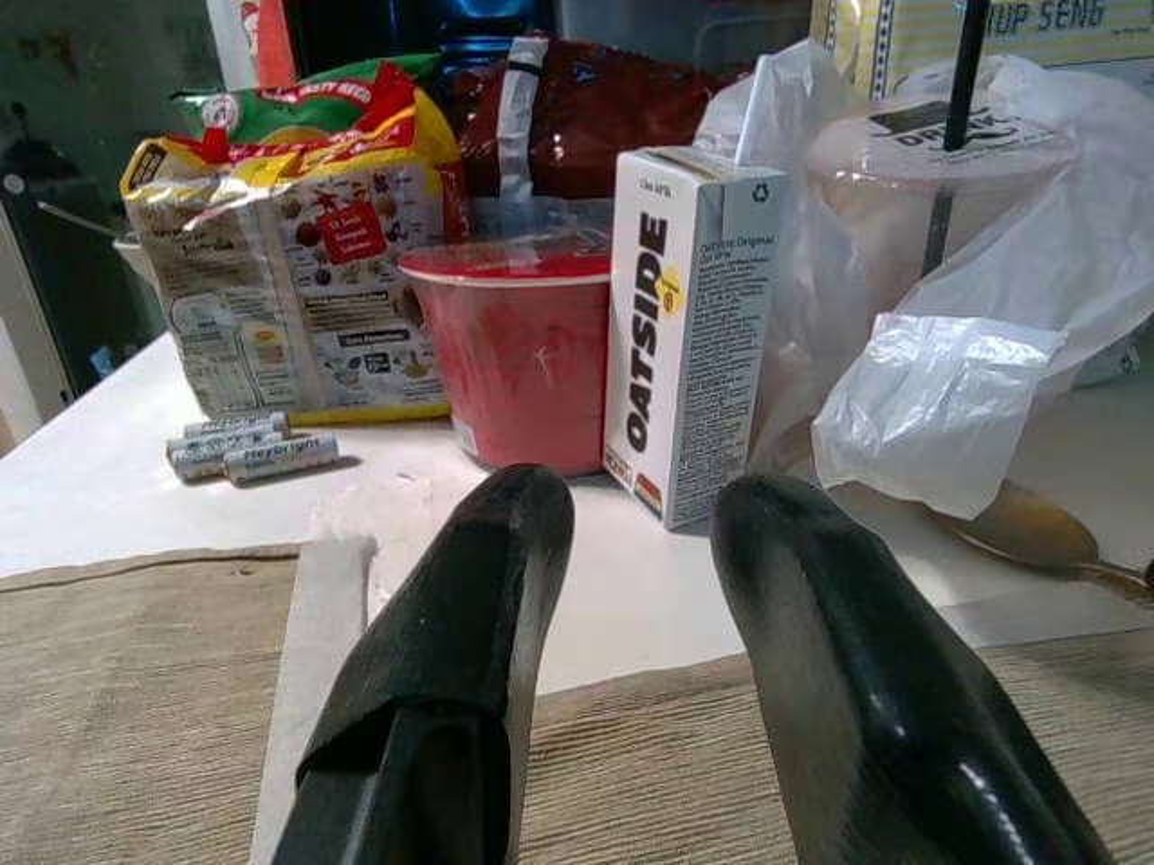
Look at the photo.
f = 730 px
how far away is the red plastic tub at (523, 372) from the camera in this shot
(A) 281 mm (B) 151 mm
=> A
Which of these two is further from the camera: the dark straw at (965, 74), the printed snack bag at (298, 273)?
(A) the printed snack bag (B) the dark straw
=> A
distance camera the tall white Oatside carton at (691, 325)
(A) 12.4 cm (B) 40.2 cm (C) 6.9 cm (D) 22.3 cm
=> D
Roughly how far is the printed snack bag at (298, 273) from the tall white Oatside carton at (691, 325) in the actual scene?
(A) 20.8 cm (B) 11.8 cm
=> A
